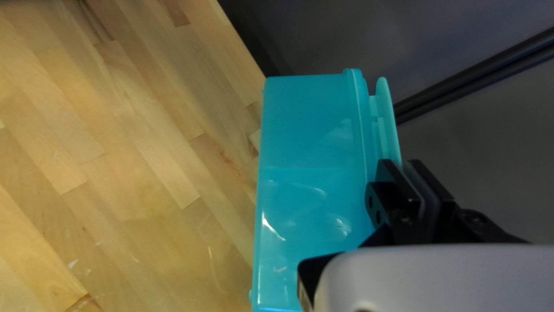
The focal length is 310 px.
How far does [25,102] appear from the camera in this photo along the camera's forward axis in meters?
0.281

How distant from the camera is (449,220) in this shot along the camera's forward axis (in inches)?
4.67

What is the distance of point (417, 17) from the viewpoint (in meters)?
0.480

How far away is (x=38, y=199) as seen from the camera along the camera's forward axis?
266 mm

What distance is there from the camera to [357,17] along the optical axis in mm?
523

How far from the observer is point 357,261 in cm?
7.7

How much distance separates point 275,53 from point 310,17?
10.3 centimetres

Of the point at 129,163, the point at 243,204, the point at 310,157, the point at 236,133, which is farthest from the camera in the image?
the point at 236,133

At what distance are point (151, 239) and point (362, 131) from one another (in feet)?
0.812

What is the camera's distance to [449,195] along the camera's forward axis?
121mm

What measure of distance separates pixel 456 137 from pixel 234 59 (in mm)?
414

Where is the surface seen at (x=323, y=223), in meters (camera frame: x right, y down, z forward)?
(0.025, 0.033, 0.160)

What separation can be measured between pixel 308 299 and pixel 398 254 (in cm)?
3.0

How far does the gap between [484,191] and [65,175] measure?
2.133 ft

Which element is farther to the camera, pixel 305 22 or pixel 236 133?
pixel 305 22

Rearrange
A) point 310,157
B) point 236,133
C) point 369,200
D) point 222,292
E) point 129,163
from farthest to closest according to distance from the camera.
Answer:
1. point 236,133
2. point 222,292
3. point 129,163
4. point 310,157
5. point 369,200

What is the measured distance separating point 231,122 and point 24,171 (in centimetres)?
23.2

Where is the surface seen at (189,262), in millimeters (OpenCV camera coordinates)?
(-94, 110, 330)

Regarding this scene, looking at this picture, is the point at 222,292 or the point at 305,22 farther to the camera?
the point at 305,22

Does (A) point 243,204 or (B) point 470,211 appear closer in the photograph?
(B) point 470,211

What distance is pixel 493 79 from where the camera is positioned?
1.542 feet

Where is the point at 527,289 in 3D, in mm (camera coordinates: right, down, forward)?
(57, 29, 69)

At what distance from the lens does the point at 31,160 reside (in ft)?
0.890
